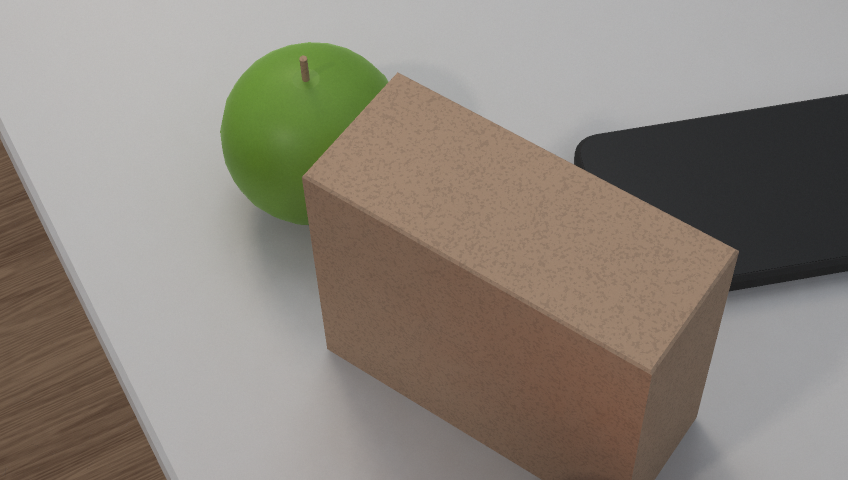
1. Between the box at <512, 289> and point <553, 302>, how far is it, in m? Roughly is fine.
0.01 m
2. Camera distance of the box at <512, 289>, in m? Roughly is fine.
0.41 m
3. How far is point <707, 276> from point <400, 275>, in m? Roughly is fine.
0.09 m
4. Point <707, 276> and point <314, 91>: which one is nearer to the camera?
point <707, 276>
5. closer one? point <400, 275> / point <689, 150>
point <400, 275>
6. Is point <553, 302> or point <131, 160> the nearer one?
point <553, 302>
